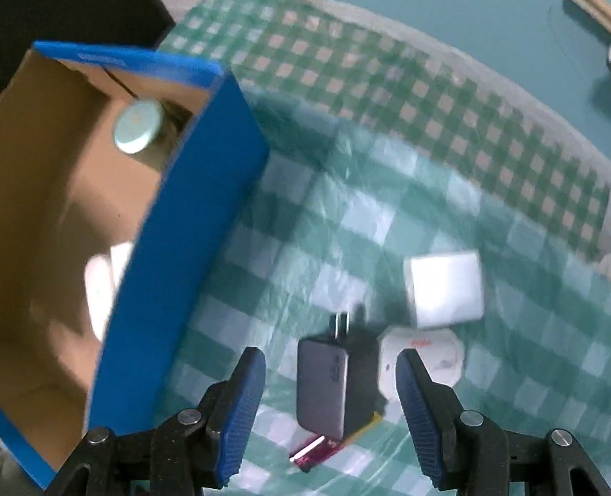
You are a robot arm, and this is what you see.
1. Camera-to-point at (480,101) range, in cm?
54.6 centimeters
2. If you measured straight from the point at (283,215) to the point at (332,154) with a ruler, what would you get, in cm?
5.9 centimeters
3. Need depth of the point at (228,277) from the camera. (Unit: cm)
23.5 centimeters
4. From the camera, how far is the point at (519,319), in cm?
21.2 centimeters
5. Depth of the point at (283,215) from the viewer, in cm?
23.5 centimeters
